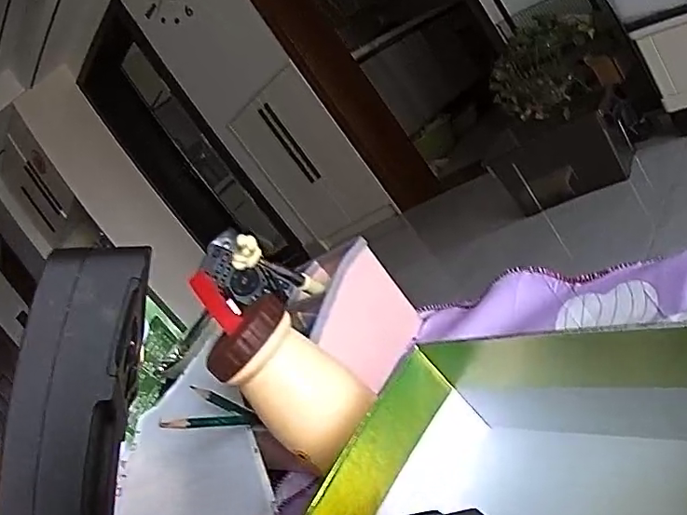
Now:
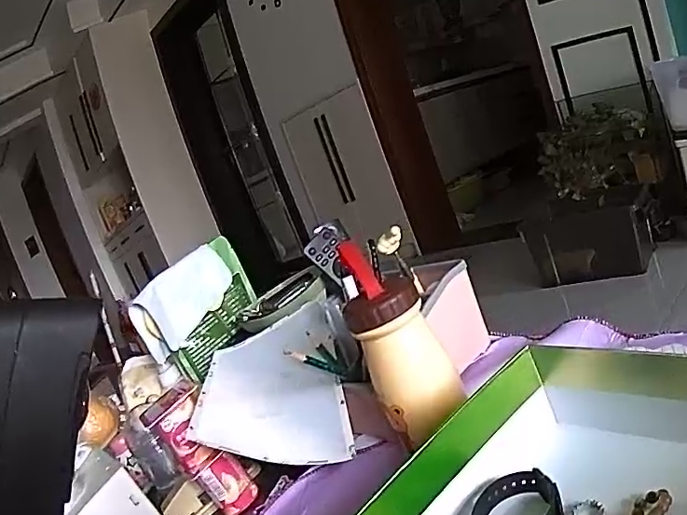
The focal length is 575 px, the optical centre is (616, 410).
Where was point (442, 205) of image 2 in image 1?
[410, 158]
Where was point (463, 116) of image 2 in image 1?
[411, 65]
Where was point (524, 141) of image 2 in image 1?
[479, 73]
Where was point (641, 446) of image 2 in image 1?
[598, 449]
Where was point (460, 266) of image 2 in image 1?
[354, 253]
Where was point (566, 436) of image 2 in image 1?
[502, 445]
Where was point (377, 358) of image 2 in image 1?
[260, 400]
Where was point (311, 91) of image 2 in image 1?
[248, 85]
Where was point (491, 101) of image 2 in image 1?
[438, 43]
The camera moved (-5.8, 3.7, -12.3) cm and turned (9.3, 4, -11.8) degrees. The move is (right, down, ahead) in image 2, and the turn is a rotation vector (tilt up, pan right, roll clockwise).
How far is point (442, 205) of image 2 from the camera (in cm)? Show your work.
Match in image 1: (410, 158)
Lens distortion: too large to triangulate
Depth by eye ≈ 268.7 cm
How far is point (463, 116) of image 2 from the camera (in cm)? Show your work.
Match in image 1: (411, 65)
Lens distortion: too large to triangulate
Depth by eye ≈ 296.9 cm
